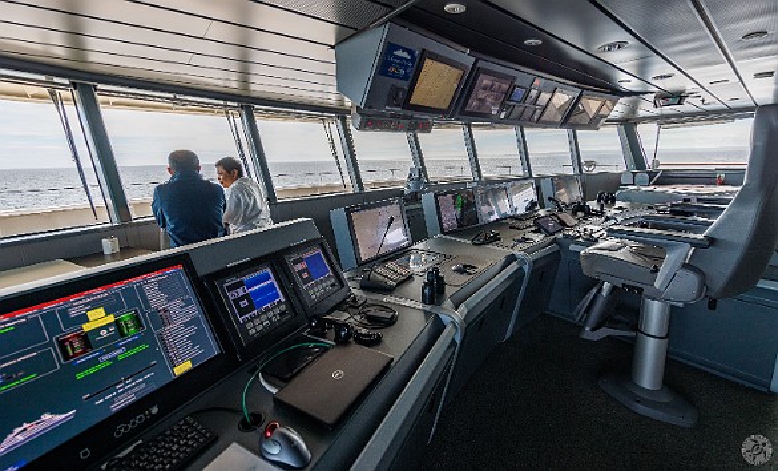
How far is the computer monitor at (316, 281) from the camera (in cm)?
140.3
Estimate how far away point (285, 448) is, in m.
0.684
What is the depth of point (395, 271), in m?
1.870
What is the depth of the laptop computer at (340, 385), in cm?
91.5
